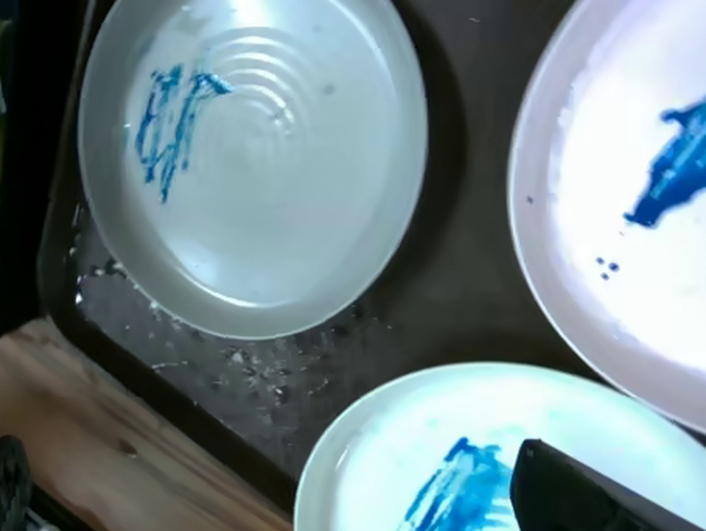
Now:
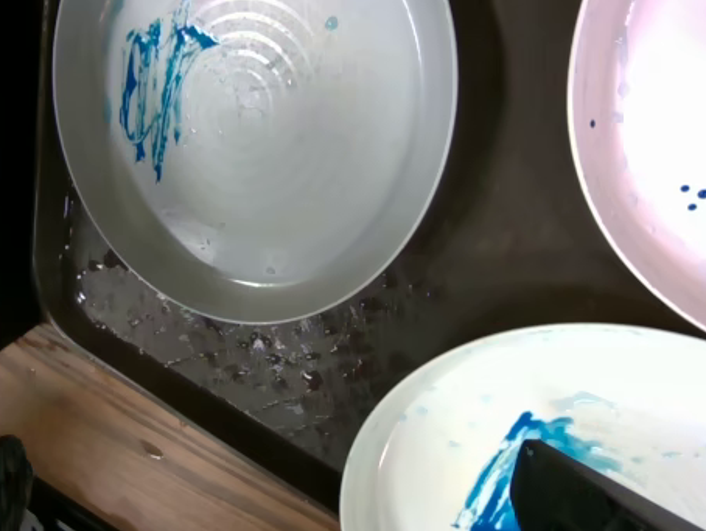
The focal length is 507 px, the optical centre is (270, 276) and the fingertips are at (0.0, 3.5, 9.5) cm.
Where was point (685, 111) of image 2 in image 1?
[602, 197]
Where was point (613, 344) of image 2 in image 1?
[536, 384]
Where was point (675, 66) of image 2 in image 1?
[596, 162]
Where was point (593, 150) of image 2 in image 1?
[529, 221]
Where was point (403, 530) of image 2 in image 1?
out of view
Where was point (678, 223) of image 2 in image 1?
[594, 288]
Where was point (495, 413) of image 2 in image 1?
[437, 436]
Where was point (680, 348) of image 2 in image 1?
[586, 391]
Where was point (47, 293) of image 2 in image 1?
[48, 291]
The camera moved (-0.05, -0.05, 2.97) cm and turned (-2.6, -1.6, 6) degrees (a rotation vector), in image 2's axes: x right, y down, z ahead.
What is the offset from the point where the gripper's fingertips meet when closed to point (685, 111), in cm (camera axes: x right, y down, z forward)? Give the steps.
Match in image 1: (602, 197)
Lens distortion: small
With the camera's turn undone = (602, 197) rotated by (2.6, 1.6, -6) degrees = (614, 135)
Disparity in x = 614 − 685 = -71 px
Pixels from centre = 614 − 270 = 344 px
Depth = (focal length × move right − pixels from centre × move ahead) / disparity = (507 × (-0.05) − 344 × 2.97) / (-71) = (-25.35 − 1021.68) / (-71) = -1047.03 / (-71) = 14.7 cm
Right of the camera ≈ 12.2 cm
Down from the camera ≈ -4.9 cm
Offset = (right, down, depth) − fingertips = (12.2, -4.9, 14.7) − (0.0, 3.5, 9.5) = (12.2, -8.4, 5.2) cm
Between the fingers? no
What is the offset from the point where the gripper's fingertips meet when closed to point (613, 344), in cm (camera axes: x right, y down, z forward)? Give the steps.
Match in image 1: (536, 384)
Lens distortion: small
With the camera's turn undone = (536, 384) rotated by (2.6, 1.6, -6) degrees = (561, 332)
Disparity in x = 561 − 613 = -52 px
Pixels from centre = 561 − 270 = 291 px
Depth = (focal length × move right − pixels from centre × move ahead) / disparity = (507 × (-0.05) − 291 × 2.97) / (-52) = (-25.35 − 864.27) / (-52) = -889.62 / (-52) = 17.1 cm
Right of the camera = (x − centre x) × depth / focal length = (613 − 270) × 17.1 / 507 = 11.6 cm
Down from the camera = (y − centre y) × depth / focal length = (344 − 276) × 17.1 / 507 = 2.3 cm
Offset = (right, down, depth) − fingertips = (11.6, 2.3, 17.1) − (0.0, 3.5, 9.5) = (11.6, -1.2, 7.6) cm
Between the fingers? no
